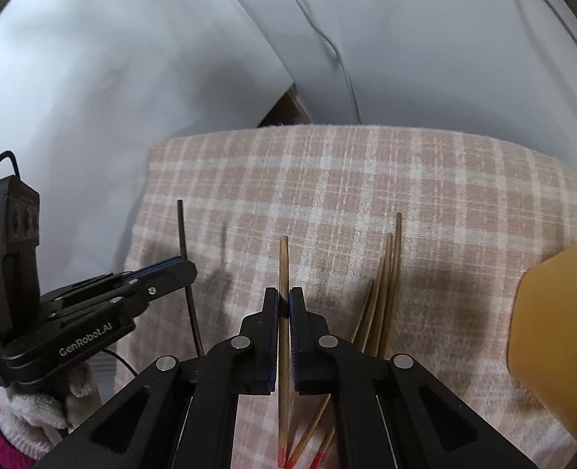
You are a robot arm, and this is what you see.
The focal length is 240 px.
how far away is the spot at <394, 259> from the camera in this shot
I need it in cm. It's about 15.9cm away.
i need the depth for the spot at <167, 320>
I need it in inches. Depth: 9.0in.
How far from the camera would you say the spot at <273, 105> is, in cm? It's roughly 42.6cm from the lens.
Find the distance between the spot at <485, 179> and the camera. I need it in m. Estimated at 0.140m.
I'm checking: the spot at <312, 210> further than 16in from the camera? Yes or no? no
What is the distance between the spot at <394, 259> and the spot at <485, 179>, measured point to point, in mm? approx 103mm
